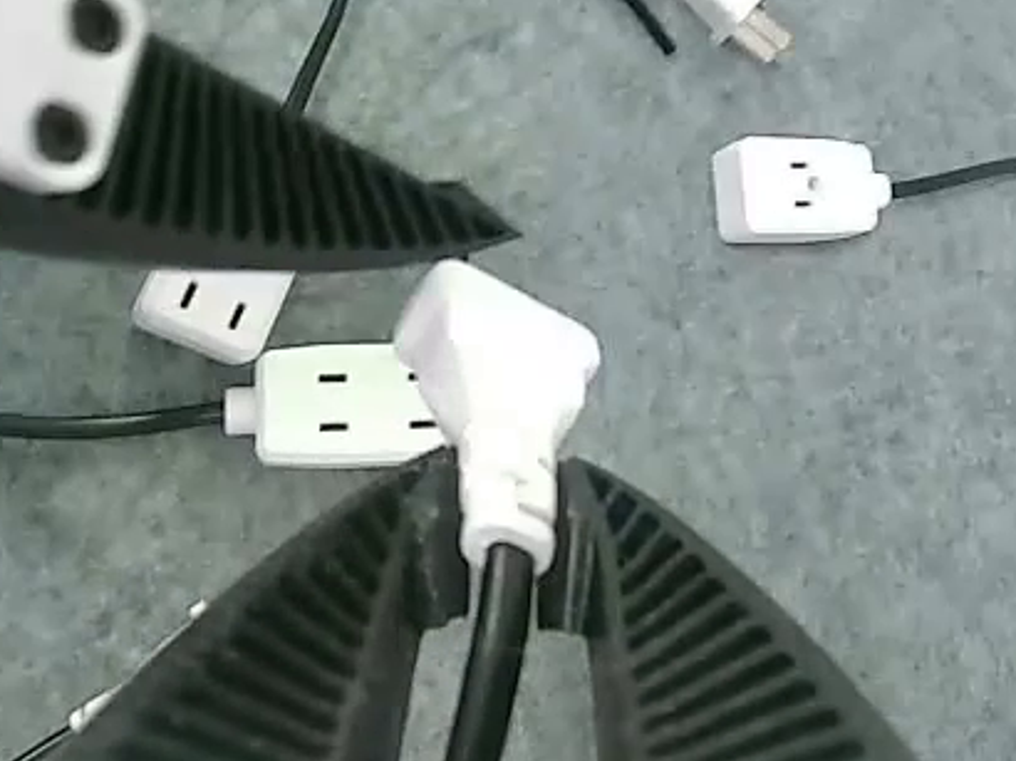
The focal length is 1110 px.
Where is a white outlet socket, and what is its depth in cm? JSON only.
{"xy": [335, 405], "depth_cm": 27.0}
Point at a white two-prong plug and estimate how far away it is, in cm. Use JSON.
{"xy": [501, 365], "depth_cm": 13.3}
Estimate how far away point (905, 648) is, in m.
0.35
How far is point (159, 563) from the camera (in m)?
0.27
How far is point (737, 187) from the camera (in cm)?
33.5
